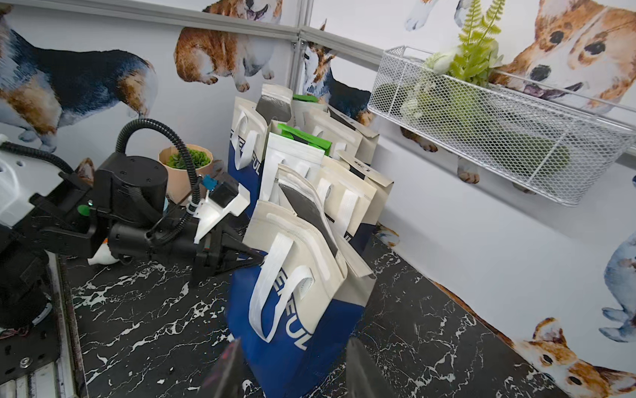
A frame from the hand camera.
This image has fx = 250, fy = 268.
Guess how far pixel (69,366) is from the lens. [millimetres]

Approximately 347 millimetres.

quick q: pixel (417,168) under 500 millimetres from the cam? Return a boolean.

False

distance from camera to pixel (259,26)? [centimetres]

About 70.8 centimetres from the camera.

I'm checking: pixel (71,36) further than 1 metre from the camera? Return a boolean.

False

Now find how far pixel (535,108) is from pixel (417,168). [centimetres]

roughly 29.2 centimetres

